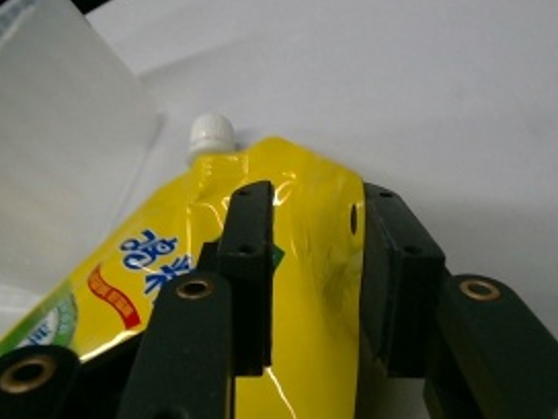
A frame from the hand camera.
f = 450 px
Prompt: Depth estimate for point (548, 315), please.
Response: It's roughly 0.110m from the lens.

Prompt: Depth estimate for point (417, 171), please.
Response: It's roughly 0.153m from the lens.

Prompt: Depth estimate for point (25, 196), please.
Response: It's roughly 0.191m from the lens.

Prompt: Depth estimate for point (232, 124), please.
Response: It's roughly 0.231m from the lens.

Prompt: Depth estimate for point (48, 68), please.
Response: It's roughly 0.203m from the lens.

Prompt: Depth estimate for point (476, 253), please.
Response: It's roughly 0.127m from the lens.

